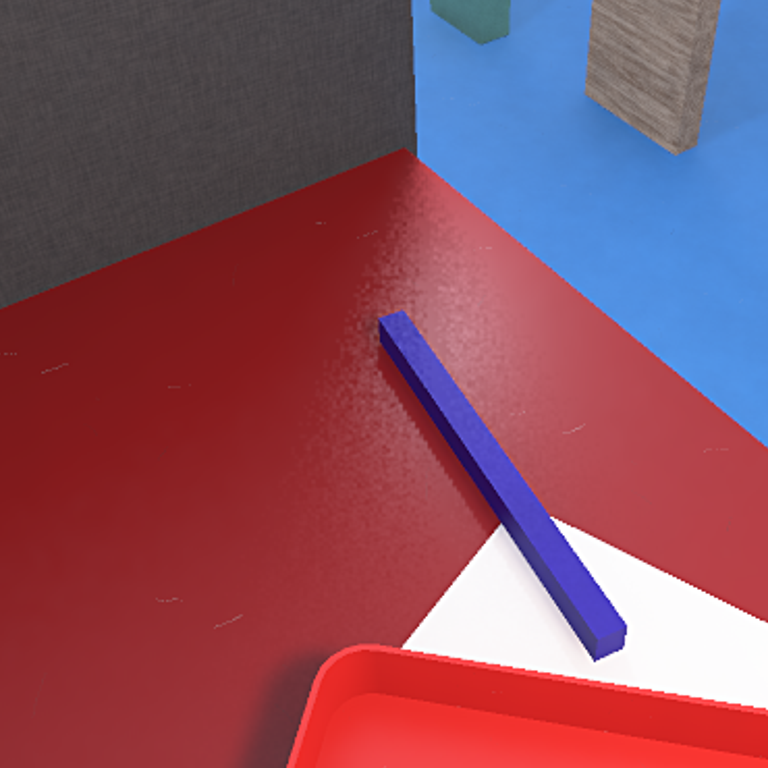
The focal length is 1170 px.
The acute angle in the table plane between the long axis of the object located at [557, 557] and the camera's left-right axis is 66°.
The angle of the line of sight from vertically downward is 45°.
